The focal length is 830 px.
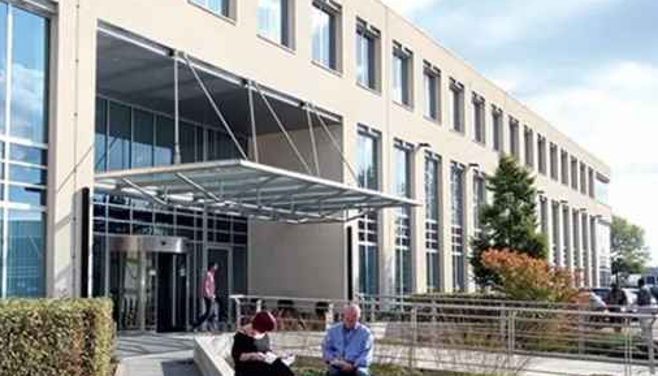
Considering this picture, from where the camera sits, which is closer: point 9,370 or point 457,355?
point 9,370

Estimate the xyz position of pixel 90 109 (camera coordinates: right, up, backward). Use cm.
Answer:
(-438, 144, -1501)

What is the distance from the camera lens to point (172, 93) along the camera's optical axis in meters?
20.5

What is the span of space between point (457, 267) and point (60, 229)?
23.3m

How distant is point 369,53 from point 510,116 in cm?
1682

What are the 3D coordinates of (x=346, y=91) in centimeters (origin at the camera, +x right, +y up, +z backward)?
(52, 291, -2525)

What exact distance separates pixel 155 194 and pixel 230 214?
4395mm

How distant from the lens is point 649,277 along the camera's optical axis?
200 feet

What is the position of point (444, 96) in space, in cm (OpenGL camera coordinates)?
(454, 361, -3343)

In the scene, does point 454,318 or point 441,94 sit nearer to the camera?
point 454,318

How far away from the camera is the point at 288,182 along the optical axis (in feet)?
59.8

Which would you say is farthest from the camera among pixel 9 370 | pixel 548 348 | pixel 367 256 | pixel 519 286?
pixel 367 256

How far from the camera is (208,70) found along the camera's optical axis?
1884cm

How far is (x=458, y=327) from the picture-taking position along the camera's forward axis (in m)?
12.9

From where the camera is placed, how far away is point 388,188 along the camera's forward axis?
1082 inches

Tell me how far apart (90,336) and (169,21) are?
33.2 ft

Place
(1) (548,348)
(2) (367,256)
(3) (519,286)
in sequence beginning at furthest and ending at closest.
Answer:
(2) (367,256)
(3) (519,286)
(1) (548,348)

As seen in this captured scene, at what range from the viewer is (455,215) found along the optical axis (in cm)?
3513

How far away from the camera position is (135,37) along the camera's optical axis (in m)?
16.5

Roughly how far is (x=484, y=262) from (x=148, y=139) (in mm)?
10370

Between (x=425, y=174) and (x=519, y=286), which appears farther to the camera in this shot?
(x=425, y=174)

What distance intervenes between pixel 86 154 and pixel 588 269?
52228 millimetres

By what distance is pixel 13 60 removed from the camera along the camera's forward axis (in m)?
13.5
